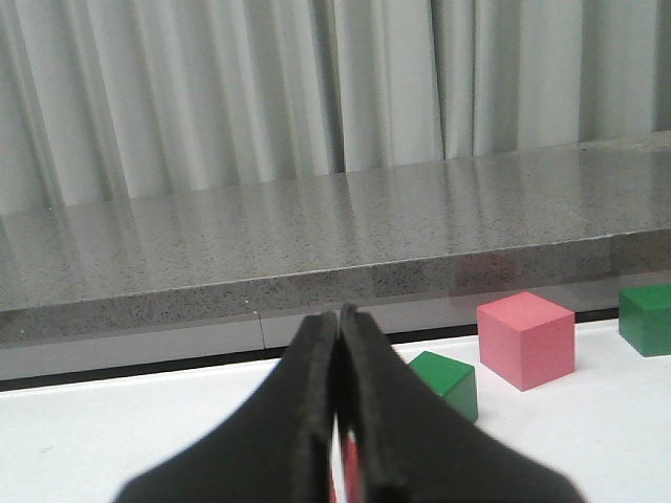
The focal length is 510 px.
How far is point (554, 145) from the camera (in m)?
1.17
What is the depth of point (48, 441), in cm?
48.1
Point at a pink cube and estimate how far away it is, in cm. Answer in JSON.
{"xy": [525, 337], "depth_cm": 44.6}
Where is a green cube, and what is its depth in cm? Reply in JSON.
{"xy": [446, 381], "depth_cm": 40.5}
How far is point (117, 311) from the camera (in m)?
0.56
